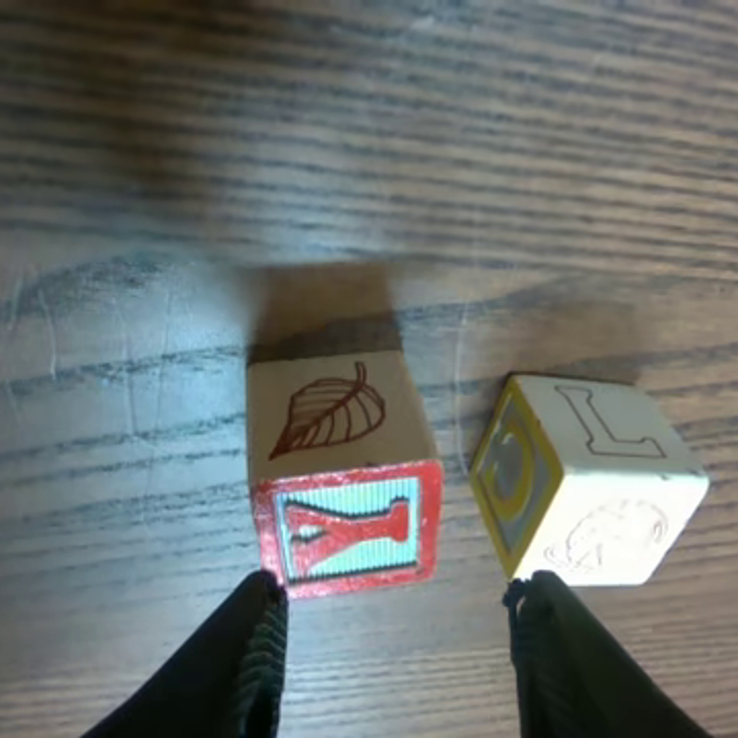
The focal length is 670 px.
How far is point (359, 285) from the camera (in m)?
0.12
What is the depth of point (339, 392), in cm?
11.4
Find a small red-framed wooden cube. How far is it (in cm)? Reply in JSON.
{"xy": [347, 493], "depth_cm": 10.2}
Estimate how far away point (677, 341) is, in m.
0.14
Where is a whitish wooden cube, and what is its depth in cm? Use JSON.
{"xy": [597, 493], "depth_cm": 11.4}
